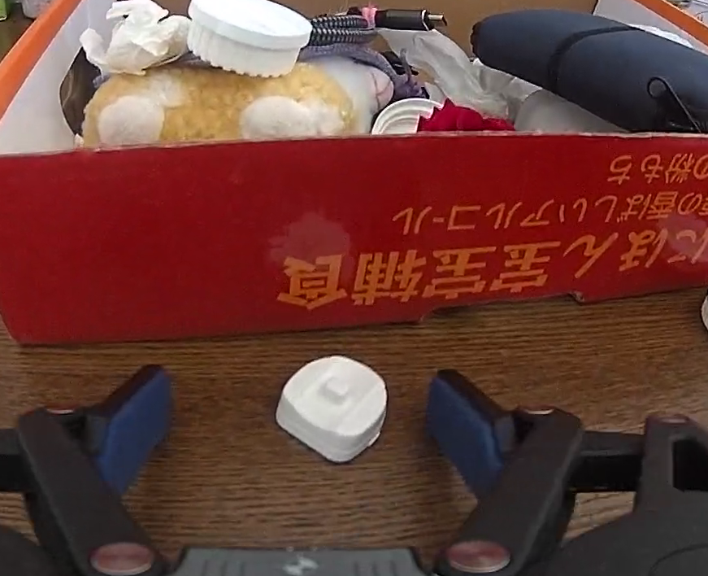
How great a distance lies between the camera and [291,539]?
0.453 ft

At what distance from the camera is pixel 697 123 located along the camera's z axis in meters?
0.167

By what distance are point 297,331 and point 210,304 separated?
0.030 m

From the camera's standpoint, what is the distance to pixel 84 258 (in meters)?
0.150

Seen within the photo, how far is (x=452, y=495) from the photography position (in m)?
0.150

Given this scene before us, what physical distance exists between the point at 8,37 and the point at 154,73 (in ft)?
1.017

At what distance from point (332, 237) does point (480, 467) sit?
0.240 ft

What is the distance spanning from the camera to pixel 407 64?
0.286 meters

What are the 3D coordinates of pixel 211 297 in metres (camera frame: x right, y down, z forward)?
(-0.040, 0.003, 0.168)

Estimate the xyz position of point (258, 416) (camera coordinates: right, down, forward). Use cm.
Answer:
(-2.6, 3.6, 16.4)

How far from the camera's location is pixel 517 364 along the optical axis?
0.604 ft

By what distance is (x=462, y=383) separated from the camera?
5.42 inches

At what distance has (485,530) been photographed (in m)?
0.070

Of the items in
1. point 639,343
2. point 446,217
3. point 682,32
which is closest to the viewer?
point 446,217

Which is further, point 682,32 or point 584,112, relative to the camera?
point 682,32

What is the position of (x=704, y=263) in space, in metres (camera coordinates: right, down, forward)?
(0.134, -0.006, 0.203)

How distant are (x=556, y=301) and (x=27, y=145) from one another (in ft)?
0.603

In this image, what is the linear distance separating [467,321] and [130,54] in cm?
14.1

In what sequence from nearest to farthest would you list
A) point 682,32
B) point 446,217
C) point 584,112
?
point 446,217 < point 584,112 < point 682,32

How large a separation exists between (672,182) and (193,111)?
0.156 meters

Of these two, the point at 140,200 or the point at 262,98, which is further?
the point at 262,98

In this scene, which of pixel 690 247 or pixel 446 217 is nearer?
pixel 446 217

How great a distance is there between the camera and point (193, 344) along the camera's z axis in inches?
7.10
